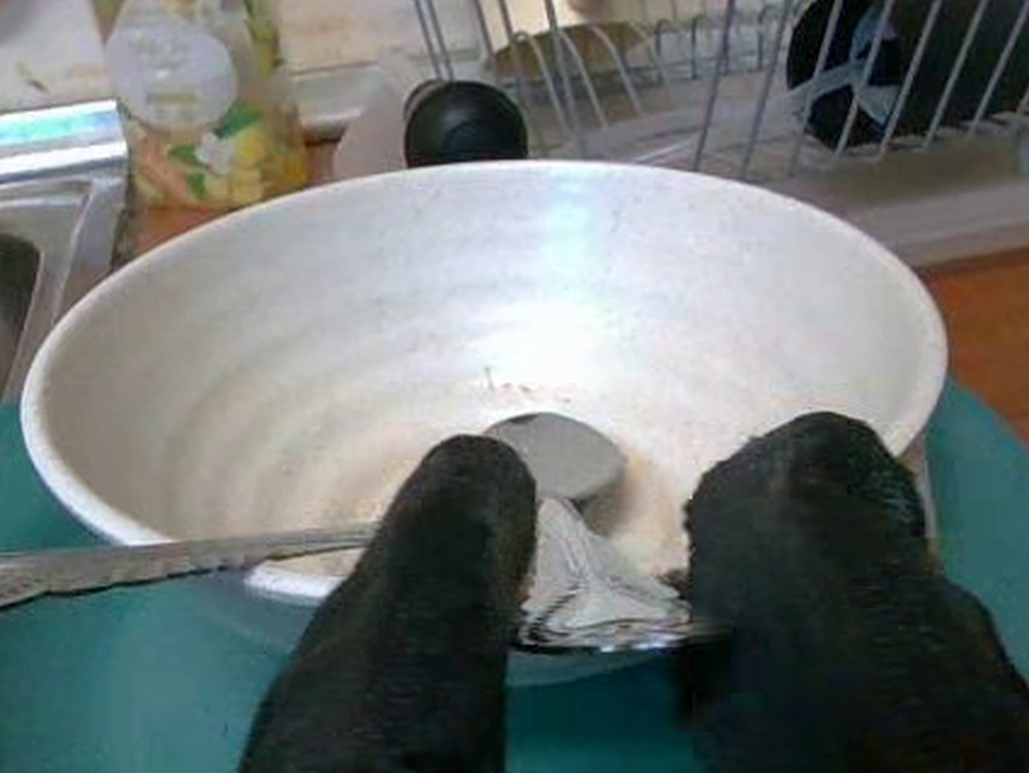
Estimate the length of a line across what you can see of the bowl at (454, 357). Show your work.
Physical size ≈ 15.6 cm
Endpoints: (50, 335), (942, 384)
Apparent size = √((942 - 50)² + (384 - 335)²) = 893 px
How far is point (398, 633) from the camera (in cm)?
6.8
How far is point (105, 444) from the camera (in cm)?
17.2
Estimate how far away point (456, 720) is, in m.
0.062
